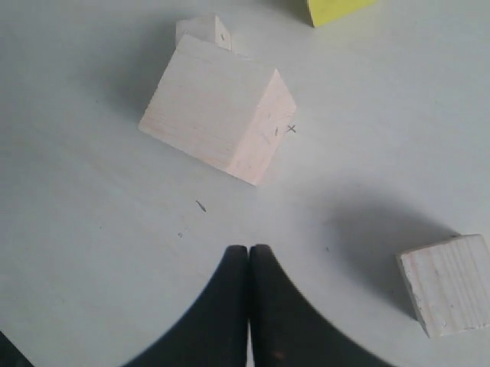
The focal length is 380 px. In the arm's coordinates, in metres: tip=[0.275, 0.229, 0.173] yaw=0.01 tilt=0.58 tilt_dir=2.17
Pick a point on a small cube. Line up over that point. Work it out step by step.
Small cube: pixel (446, 274)
Going straight down, the gripper lands at: (323, 238)
Error right in the image ≈ 0.078 m
Error up in the image ≈ -0.016 m
Image right, in the arm's axes = (cos(yaw), sin(yaw)) = (cos(0.01), sin(0.01)) = (1.000, 0.010)
Image up, in the arm's axes = (-sin(yaw), cos(yaw)) = (-0.010, 1.000)
Move = error right · image right + error up · image up = 0.078 · (1.000, 0.010) + (-0.016) · (-0.010, 1.000) = (0.078, -0.015) m
Goal = tip + move = (0.275, 0.229) + (0.078, -0.015) = (0.353, 0.214) m
Length of the move = √(0.078² + (-0.015)²) = 0.079 m
Lined up before moving (within 0.02 m)? 0.079 ≥ 0.02, so no
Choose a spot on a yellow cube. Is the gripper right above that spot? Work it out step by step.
Yellow cube: pixel (324, 11)
Going straight down, the gripper lands at: (323, 238)
Error right in the image ≈ 0.003 m
Error up in the image ≈ 0.186 m
Image right, in the arm's axes = (cos(yaw), sin(yaw)) = (cos(0.01), sin(0.01)) = (1.000, 0.010)
Image up, in the arm's axes = (-sin(yaw), cos(yaw)) = (-0.010, 1.000)
Move = error right · image right + error up · image up = 0.003 · (1.000, 0.010) + 0.186 · (-0.010, 1.000) = (0.001, 0.186) m
Goal = tip + move = (0.275, 0.229) + (0.001, 0.186) = (0.276, 0.415) m
Length of the move = √(0.001² + 0.186²) = 0.186 m
Lined up (within 0.02 m)? 0.186 ≥ 0.02, so no
